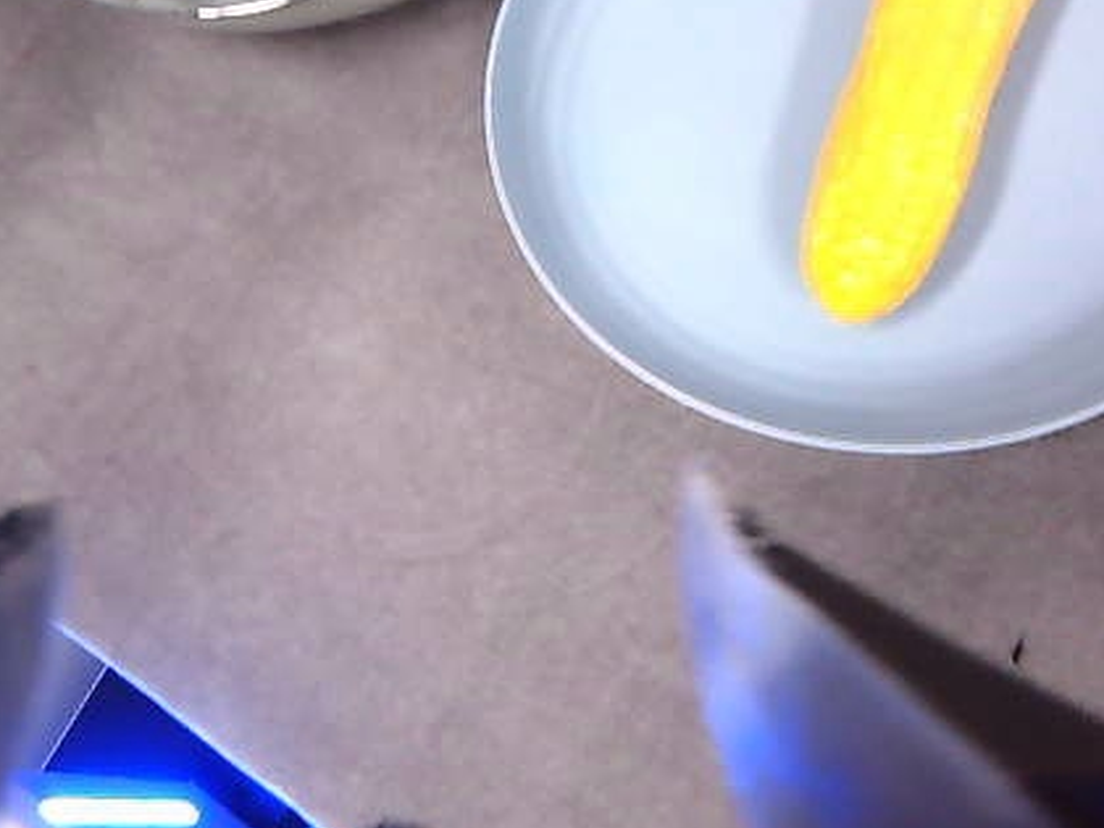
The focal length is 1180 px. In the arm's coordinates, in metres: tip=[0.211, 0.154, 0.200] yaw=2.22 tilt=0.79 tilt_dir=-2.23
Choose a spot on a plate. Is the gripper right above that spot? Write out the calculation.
Plate: pixel (676, 195)
Going straight down, the gripper lands at: (558, 667)
Offset right in the picture: about 0.040 m
Offset up in the picture: about 0.125 m
Picture right, in the arm's axes = (cos(yaw), sin(yaw)) = (cos(2.22), sin(2.22)) = (-0.605, 0.797)
Picture up, in the arm's axes = (-sin(yaw), cos(yaw)) = (-0.797, -0.605)
Move = offset right * picture right + offset up * picture up = 0.040 * (-0.605, 0.797) + 0.125 * (-0.797, -0.605) = (-0.124, -0.044) m
Target = tip + move = (0.211, 0.154) + (-0.124, -0.044) = (0.087, 0.110) m
Length of the move = sqrt((-0.124)^2 + (-0.044)^2) = 0.132 m
Lined up (within 0.02 m)? 0.132 >= 0.02, so no
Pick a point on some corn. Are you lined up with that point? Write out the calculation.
Corn: pixel (937, 67)
Going straight down, the gripper lands at: (558, 667)
Offset right in the picture: about 0.102 m
Offset up in the picture: about 0.135 m
Picture right, in the arm's axes = (cos(yaw), sin(yaw)) = (cos(2.22), sin(2.22)) = (-0.605, 0.797)
Picture up, in the arm's axes = (-sin(yaw), cos(yaw)) = (-0.797, -0.605)
Move = offset right * picture right + offset up * picture up = 0.102 * (-0.605, 0.797) + 0.135 * (-0.797, -0.605) = (-0.169, 0.000) m
Target = tip + move = (0.211, 0.154) + (-0.169, 0.000) = (0.042, 0.154) m
Length of the move = sqrt((-0.169)^2 + 0.000^2) = 0.169 m
Lined up (within 0.02 m)? 0.169 >= 0.02, so no
